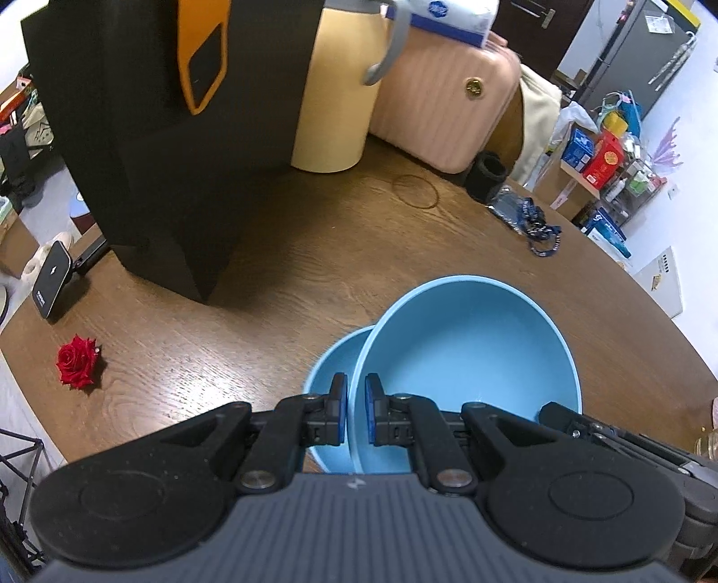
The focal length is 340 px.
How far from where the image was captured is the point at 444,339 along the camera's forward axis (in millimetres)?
204

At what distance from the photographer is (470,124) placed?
0.44 m

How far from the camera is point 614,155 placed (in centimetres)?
130.0

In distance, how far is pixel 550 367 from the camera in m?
0.19

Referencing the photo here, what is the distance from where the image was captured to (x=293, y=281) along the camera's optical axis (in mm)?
395

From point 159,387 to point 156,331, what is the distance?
0.214ft

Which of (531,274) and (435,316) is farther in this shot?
(531,274)

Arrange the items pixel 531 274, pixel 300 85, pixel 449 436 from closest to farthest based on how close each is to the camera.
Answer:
pixel 449 436 → pixel 300 85 → pixel 531 274

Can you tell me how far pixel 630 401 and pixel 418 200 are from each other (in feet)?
1.66

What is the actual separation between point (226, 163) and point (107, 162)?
0.12 m

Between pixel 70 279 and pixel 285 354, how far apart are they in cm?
30.3

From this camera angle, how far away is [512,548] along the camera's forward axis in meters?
0.04

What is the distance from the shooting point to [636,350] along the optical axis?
18.58 inches

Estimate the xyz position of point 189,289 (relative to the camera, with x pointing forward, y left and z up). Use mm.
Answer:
(332, 182, 12)

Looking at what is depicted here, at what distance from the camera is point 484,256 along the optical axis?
1.573 feet

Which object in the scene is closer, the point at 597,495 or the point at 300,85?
the point at 597,495

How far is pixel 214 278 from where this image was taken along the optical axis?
1.189ft

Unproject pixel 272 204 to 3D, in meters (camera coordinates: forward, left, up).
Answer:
(0.444, 0.119, 0.133)

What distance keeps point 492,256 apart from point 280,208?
1.057ft

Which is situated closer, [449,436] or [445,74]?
[449,436]

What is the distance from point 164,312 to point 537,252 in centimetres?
56.3

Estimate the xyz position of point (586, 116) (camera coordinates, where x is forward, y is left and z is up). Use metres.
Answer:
(1.540, -1.474, 1.184)

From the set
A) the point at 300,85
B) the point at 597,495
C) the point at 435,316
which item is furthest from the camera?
the point at 300,85
